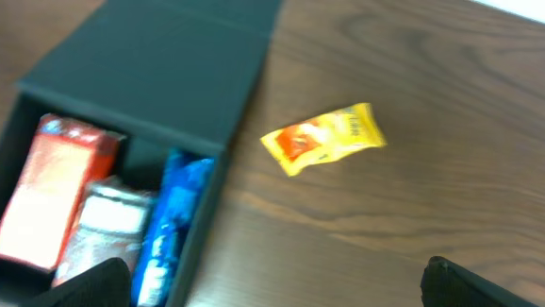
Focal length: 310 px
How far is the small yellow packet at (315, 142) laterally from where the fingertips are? Right 2 inches
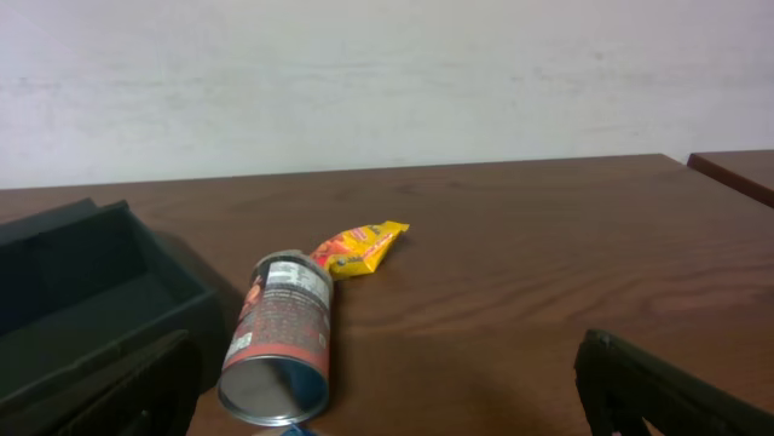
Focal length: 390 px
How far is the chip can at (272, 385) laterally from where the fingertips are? Left 3 inches
